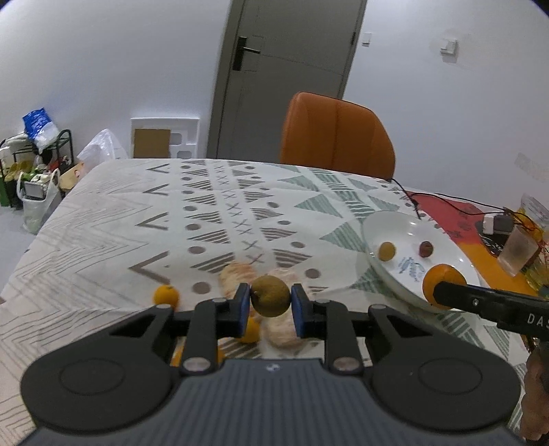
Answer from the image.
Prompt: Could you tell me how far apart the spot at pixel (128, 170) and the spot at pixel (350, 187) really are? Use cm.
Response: 43.9cm

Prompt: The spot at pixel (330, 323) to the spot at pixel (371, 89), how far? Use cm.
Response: 164.2cm

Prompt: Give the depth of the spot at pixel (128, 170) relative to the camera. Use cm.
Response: 39.7cm

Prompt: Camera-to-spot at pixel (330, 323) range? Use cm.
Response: 8.5cm

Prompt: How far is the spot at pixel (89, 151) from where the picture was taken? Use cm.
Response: 118.3cm

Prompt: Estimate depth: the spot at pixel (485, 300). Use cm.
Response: 12.5cm

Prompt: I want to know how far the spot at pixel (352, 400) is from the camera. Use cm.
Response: 4.5cm

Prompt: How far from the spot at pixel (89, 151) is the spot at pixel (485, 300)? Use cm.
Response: 170.4cm

